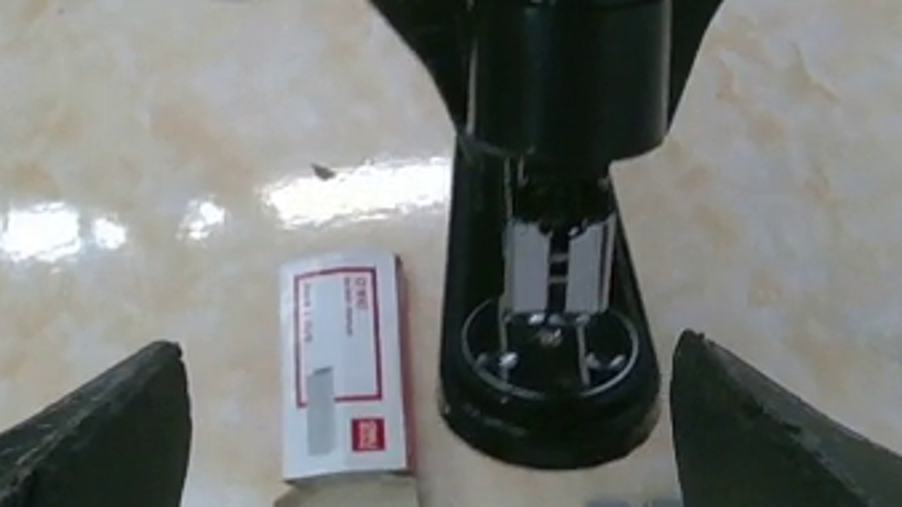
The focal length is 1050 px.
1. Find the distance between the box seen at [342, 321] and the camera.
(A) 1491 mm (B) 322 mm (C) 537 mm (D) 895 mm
B
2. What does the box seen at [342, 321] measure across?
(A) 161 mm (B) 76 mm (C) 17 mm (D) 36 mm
D
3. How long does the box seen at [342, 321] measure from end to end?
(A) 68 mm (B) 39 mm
A
